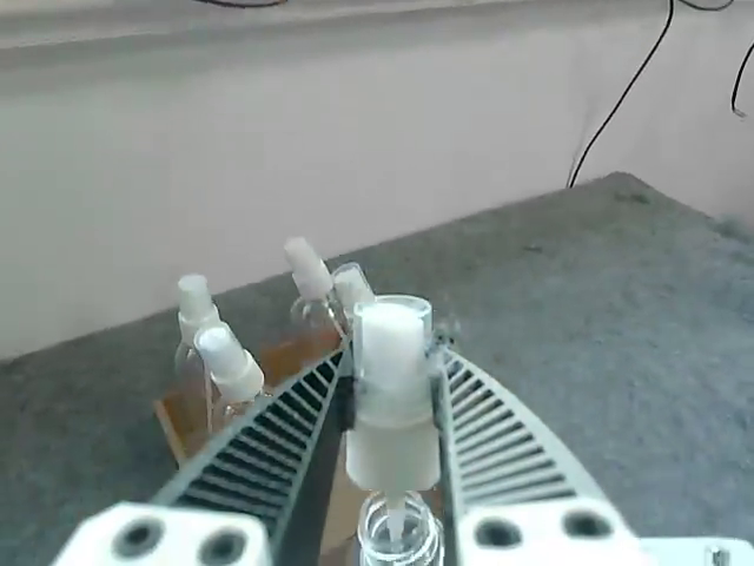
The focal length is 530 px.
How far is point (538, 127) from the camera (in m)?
0.646
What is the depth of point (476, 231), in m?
0.621
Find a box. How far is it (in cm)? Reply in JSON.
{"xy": [182, 412], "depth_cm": 36.0}
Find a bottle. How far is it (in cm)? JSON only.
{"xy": [237, 374], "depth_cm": 25.6}
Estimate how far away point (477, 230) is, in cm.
62.4
